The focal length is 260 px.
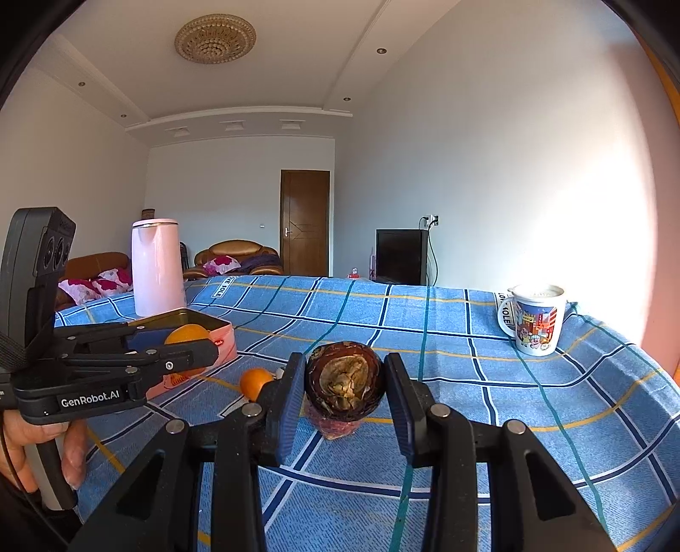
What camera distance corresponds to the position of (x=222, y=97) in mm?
2559

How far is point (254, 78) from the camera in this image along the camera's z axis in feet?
7.345

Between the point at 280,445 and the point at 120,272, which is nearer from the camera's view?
the point at 280,445

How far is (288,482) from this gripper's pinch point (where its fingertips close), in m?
0.105

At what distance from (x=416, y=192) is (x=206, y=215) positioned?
3568 millimetres

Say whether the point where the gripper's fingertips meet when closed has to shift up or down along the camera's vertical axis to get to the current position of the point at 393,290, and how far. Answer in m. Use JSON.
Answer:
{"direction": "up", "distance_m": 0.040}

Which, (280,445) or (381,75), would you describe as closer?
(280,445)

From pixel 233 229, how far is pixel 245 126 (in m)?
1.800

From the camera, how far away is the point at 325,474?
15.4 centimetres

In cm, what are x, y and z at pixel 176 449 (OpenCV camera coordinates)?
(-4.8, 4.5, 5.3)

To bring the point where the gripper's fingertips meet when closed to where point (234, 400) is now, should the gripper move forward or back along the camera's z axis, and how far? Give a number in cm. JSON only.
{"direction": "forward", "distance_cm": 10.6}

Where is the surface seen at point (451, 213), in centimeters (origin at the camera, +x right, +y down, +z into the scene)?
(71.0, -52.0, 155.8)

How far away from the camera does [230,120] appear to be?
3160 mm

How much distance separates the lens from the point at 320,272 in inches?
189.69

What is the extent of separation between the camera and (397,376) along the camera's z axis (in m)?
0.100

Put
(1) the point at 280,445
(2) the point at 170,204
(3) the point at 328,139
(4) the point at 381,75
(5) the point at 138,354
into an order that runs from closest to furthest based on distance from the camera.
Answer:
(1) the point at 280,445 → (5) the point at 138,354 → (4) the point at 381,75 → (2) the point at 170,204 → (3) the point at 328,139

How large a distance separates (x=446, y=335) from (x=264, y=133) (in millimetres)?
4738

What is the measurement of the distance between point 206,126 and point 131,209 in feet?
6.043

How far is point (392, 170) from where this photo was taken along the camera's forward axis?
2314 mm

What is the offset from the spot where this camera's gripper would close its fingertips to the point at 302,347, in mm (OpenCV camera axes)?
(-60, 44, 243)

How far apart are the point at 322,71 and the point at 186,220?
3225 millimetres

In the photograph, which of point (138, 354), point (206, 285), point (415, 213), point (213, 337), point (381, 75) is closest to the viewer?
point (138, 354)

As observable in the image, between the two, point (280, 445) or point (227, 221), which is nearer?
point (280, 445)

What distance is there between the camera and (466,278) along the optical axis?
148.0 centimetres

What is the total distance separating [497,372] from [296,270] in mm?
4534

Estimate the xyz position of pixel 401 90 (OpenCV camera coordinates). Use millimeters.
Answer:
(558, -1931, 1893)

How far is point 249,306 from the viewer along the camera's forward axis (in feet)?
1.748
